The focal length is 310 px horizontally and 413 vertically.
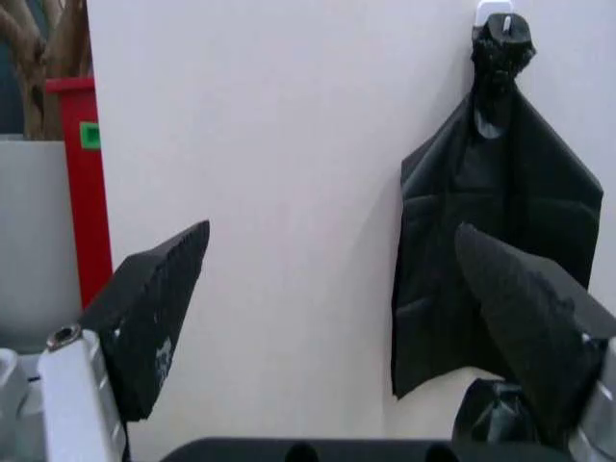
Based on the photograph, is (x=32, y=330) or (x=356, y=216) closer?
(x=356, y=216)

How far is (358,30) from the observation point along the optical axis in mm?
462

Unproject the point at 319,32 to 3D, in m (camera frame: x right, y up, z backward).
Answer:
(0.020, 0.224, -0.463)

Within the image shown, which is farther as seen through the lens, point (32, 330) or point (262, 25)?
point (32, 330)

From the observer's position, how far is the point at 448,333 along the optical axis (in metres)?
0.503

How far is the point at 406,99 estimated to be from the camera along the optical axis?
47.7 centimetres

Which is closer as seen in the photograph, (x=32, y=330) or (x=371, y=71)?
(x=371, y=71)

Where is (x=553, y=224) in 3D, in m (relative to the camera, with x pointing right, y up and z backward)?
(0.366, 0.009, -0.455)

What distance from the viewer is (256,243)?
1.692 feet

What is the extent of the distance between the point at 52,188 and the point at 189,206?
1.444 ft

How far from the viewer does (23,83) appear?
78.6 centimetres

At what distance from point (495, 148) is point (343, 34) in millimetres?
263

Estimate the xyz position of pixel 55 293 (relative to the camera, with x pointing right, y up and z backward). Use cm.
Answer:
(-60.8, -11.0, -74.8)

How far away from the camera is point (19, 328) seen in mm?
736

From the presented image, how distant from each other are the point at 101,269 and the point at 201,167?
0.345m

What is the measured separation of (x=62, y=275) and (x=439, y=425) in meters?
0.878

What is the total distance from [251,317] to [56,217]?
0.540 meters

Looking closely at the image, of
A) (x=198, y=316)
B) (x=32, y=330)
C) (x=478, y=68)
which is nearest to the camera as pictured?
(x=478, y=68)

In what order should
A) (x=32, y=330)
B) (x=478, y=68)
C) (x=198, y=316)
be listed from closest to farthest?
(x=478, y=68), (x=198, y=316), (x=32, y=330)

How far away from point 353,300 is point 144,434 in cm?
42.8

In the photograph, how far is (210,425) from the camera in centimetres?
56.9

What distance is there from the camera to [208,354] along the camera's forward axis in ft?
1.796

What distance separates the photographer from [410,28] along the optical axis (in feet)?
1.510
